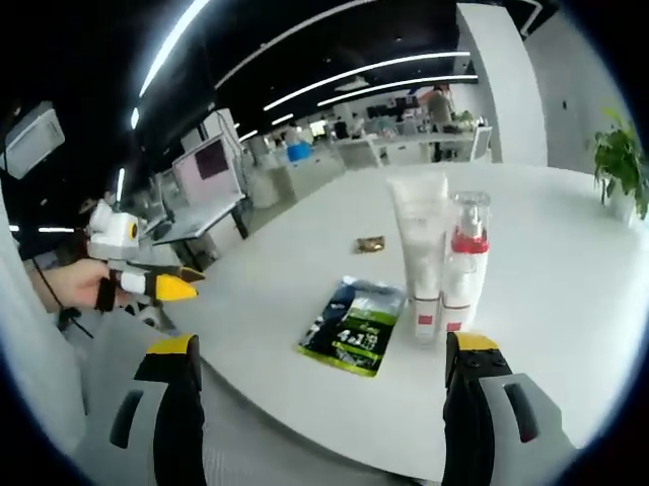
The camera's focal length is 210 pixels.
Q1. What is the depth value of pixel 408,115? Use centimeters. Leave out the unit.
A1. 356.3

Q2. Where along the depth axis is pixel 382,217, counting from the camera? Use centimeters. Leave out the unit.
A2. 56.0

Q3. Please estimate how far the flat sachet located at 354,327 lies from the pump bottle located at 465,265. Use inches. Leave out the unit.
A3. 6.8

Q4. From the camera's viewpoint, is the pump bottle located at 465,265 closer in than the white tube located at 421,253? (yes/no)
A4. yes

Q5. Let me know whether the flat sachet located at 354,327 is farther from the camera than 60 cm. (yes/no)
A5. no

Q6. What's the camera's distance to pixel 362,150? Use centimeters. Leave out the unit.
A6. 190.8

